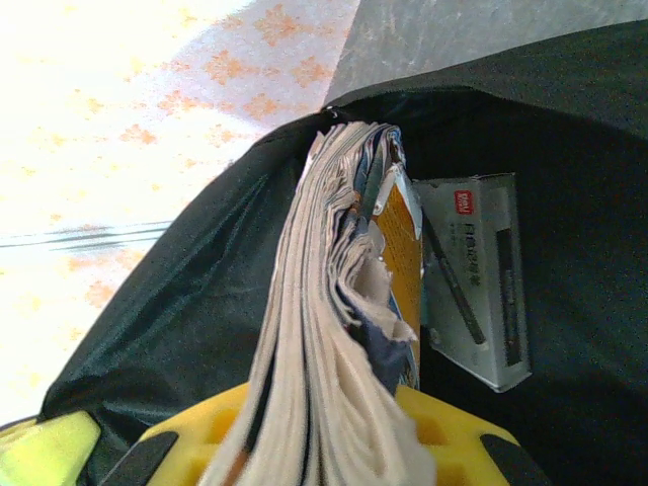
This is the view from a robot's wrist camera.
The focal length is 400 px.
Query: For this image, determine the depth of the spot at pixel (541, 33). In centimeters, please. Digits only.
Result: 27.2
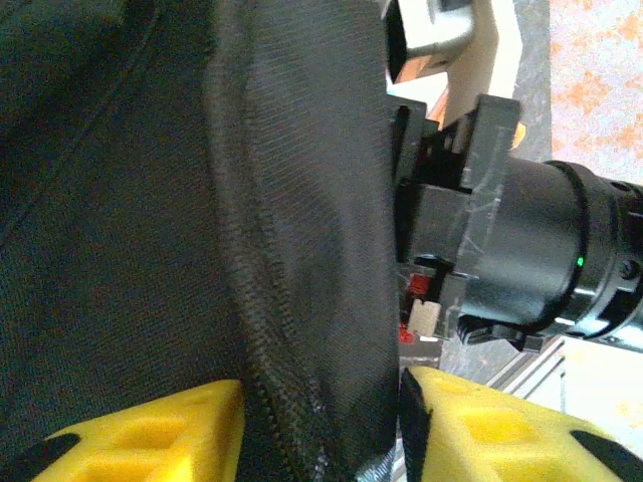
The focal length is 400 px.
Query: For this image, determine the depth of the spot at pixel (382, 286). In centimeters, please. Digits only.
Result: 9.5
